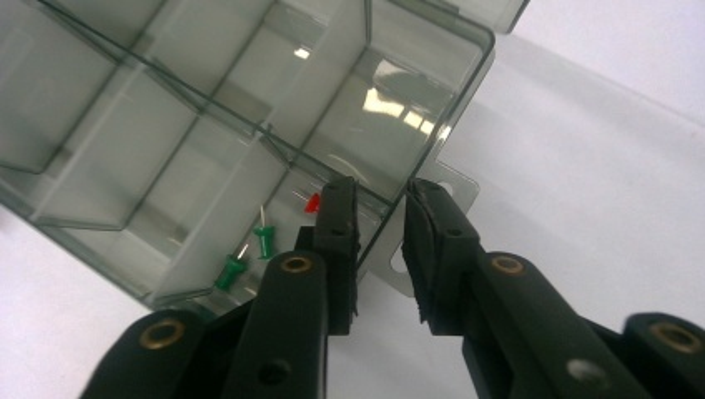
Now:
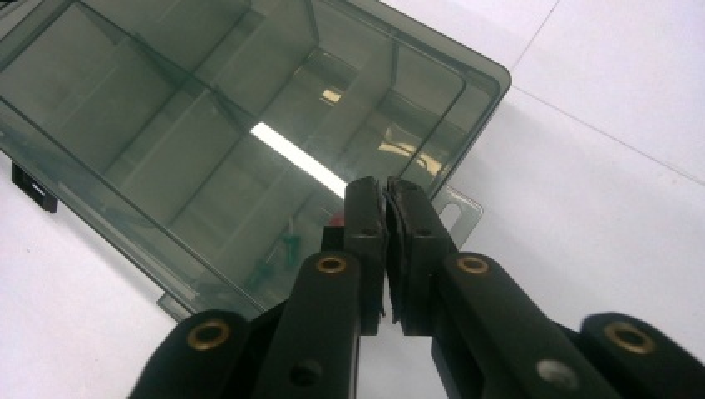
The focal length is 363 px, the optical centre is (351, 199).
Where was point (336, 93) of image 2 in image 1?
[308, 53]
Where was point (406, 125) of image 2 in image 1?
[388, 86]
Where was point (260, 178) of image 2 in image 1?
[225, 162]
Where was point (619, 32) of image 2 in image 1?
out of view
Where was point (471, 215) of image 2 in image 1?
[467, 191]
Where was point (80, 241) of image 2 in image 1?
[30, 247]
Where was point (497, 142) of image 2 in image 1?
[493, 101]
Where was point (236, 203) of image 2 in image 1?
[201, 192]
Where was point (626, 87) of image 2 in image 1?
[639, 25]
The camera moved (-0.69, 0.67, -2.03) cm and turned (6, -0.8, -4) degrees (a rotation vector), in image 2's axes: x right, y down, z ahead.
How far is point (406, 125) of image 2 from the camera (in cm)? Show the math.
Match in image 1: (388, 86)
Lens distortion: small
Without the rotation = (388, 86) rotated by (-6, 0.8, 4) degrees = (398, 129)
Disparity in x = 398 − 406 = -8 px, too small to triangulate
Estimated depth ≈ 18.0 cm
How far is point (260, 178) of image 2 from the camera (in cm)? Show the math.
Match in image 1: (225, 162)
Lens distortion: small
Without the rotation = (225, 162) rotated by (-6, 0.8, 4) degrees = (233, 192)
Disparity in x = 233 − 260 = -27 px
Pixels from centre = 233 − 351 = -118 px
Depth = (focal length × move right − pixels from centre × move ahead) / disparity = (363 × (-0.69) − (-118) × (-2.03)) / (-27) = (-250.47 − 239.54) / (-27) = -490.01 / (-27) = 18.1 cm
